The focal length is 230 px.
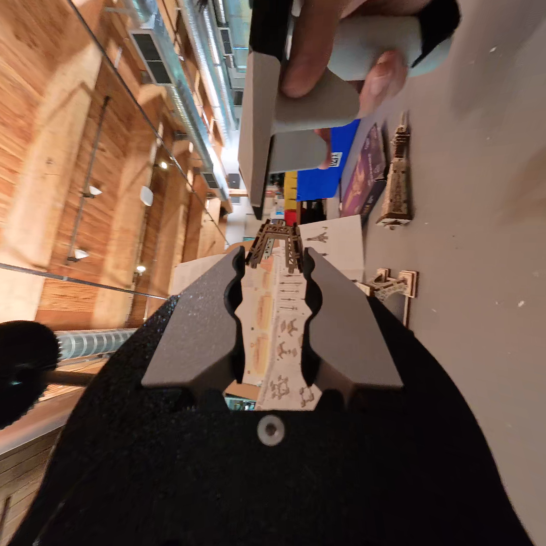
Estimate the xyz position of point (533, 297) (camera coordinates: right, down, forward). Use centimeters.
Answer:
(13.4, 1.3, 11.7)

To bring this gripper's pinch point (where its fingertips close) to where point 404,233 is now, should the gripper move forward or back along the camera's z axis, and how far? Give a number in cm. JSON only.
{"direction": "forward", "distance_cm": 9.6}

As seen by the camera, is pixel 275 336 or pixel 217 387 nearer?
pixel 217 387

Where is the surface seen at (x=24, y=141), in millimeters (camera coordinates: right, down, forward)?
(-2453, -1295, 2260)

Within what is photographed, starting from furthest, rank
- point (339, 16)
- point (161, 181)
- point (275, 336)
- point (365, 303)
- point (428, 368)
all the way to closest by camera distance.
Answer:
point (161, 181)
point (275, 336)
point (339, 16)
point (365, 303)
point (428, 368)

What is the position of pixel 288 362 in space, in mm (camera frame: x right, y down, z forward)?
(27, 158, 405)

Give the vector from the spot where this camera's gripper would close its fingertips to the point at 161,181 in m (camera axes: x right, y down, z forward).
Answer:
(-2.305, -1.890, 4.589)

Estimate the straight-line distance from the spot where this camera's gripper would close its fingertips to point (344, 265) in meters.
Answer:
0.261

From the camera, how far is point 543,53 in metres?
0.118

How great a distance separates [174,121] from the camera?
4947 mm

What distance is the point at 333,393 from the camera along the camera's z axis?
2.37 inches

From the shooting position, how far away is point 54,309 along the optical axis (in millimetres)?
2624

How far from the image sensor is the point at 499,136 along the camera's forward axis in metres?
0.141

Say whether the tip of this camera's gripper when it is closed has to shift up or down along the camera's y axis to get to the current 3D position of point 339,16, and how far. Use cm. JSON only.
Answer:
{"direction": "up", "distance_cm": 11.2}

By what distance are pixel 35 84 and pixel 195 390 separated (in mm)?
3852

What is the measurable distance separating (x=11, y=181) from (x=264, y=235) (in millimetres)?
3307

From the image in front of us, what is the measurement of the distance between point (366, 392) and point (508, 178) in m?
0.160

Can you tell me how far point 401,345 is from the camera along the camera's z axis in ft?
0.243

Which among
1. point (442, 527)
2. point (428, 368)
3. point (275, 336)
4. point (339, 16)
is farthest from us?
point (275, 336)

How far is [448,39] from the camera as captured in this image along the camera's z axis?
0.139 metres

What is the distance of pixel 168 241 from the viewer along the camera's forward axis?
4.714 m

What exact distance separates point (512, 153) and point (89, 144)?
13.603 feet

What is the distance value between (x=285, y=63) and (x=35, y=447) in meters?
4.045

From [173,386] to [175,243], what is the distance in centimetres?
510.2

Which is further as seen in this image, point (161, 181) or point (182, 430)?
point (161, 181)

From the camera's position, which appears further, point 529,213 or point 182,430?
point 529,213

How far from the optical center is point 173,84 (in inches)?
133.73
